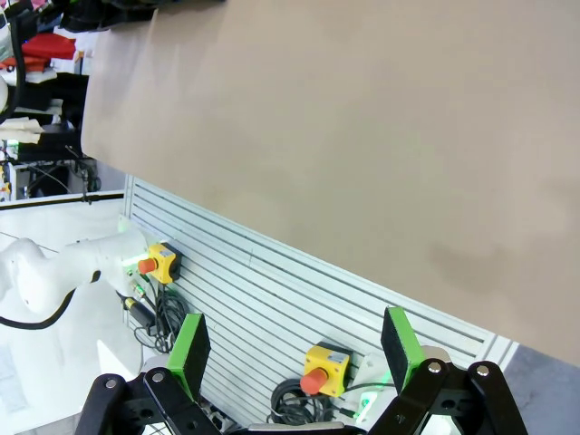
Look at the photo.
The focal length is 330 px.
Find the depth of pixel (468, 264). Answer in millimeters.
Answer:
329
From the camera, how far is pixel (506, 238) in millimeters?
Answer:
301
More than 800 millimetres between the camera and pixel (349, 328)? Reply YES or NO.
Answer:
NO
What's the distance from my viewpoint to pixel (466, 259) in millimeters?
Answer:
329
Is the camera closer to pixel (205, 198) than to pixel (516, 381)? Reply YES or NO.
Answer:
YES
From the viewpoint of this shot, is pixel (72, 162) under 6000 millimetres away? Reply YES or NO.
Answer:
YES
In three-dimensional space, how far apart are pixel (466, 259) and pixel (506, 238) in millimeters?
Answer:
52
Not the pixel distance, the real one: how far is pixel (468, 264) from pixel (516, 381) in millimeters?
Answer:
1156
